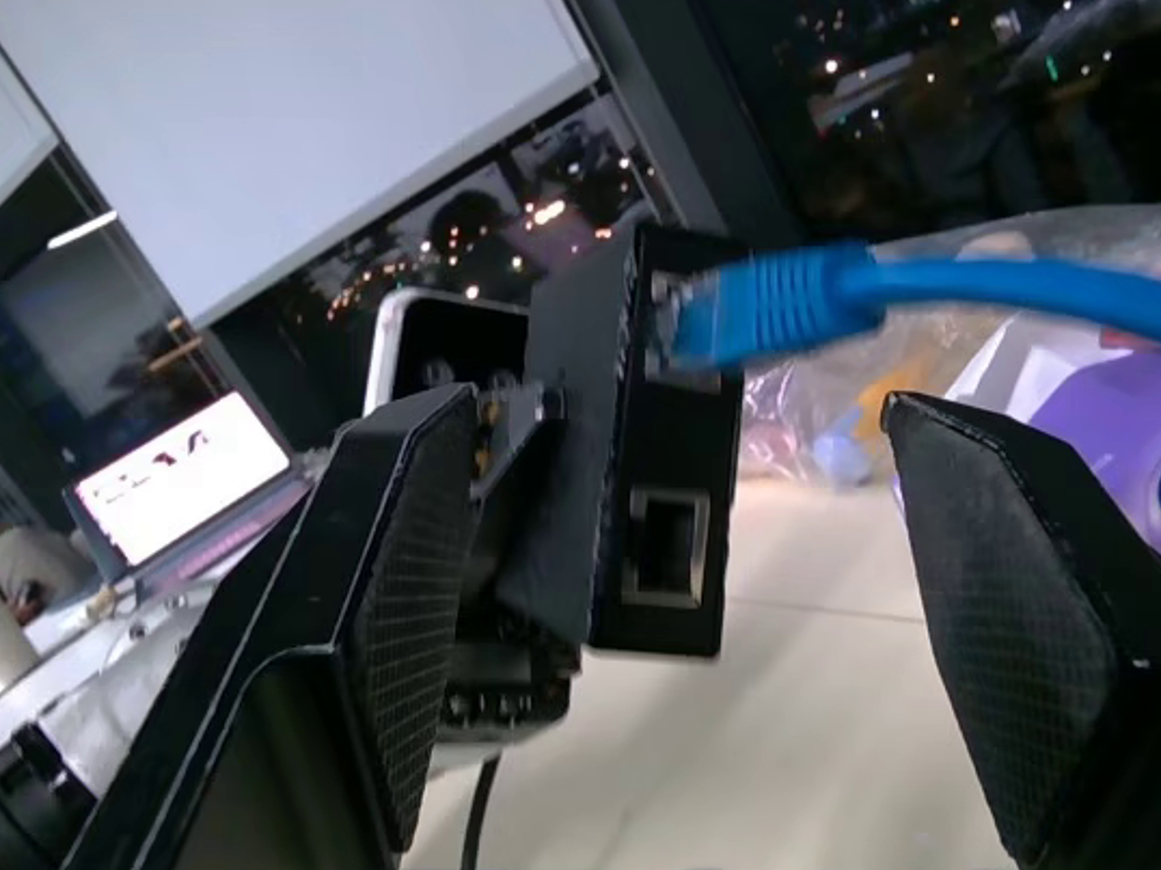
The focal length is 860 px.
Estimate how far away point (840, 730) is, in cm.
33.4
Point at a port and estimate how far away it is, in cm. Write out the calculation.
Location: (667, 540)
Endpoints: (661, 606), (670, 490)
Span in pixels = sqrt((670 - 661)^2 + (606 - 490)^2) = 116 px
True span: about 1.6 cm
Depth = focal length * true span / span in pixels = 860 * 1.6 / 116 = 11.9 cm
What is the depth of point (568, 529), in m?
0.128
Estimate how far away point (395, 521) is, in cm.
7.1
